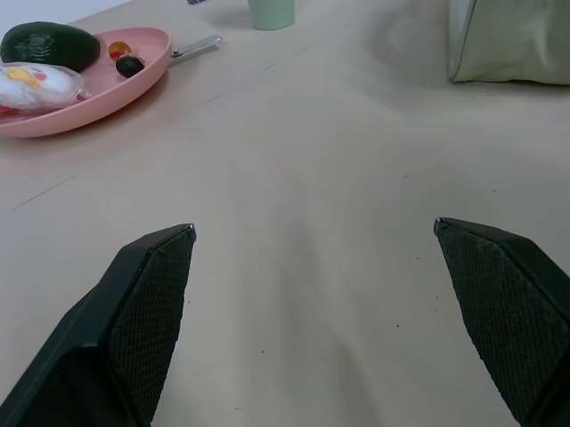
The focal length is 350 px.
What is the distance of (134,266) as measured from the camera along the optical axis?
0.07 meters

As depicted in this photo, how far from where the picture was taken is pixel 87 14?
21.79 inches

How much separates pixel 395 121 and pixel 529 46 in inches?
3.83

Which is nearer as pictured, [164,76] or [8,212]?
[8,212]

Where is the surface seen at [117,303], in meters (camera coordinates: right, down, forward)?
(-0.029, 0.016, 0.061)

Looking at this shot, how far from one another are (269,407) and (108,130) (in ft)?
0.91

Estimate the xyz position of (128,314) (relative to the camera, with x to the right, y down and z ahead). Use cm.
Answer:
(-2.8, 1.8, 6.2)

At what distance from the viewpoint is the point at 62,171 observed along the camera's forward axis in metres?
0.28

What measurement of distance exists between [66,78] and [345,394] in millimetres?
312

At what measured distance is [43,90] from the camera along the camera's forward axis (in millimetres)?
271

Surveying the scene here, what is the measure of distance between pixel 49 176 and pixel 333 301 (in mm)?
249

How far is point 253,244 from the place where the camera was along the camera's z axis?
0.659 feet

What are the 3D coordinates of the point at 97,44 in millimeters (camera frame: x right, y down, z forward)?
(-200, -181, 370)

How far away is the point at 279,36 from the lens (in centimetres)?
40.4

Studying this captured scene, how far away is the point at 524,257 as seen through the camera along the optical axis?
6.9 cm

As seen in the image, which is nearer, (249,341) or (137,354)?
(137,354)

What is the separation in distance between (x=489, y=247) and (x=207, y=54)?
39.3 cm

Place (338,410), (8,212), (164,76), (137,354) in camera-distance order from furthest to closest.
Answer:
(164,76) > (8,212) > (338,410) > (137,354)

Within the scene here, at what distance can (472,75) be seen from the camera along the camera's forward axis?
261 millimetres

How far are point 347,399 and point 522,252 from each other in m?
0.10

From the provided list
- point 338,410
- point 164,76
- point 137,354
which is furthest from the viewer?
point 164,76

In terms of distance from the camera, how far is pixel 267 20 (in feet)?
1.33
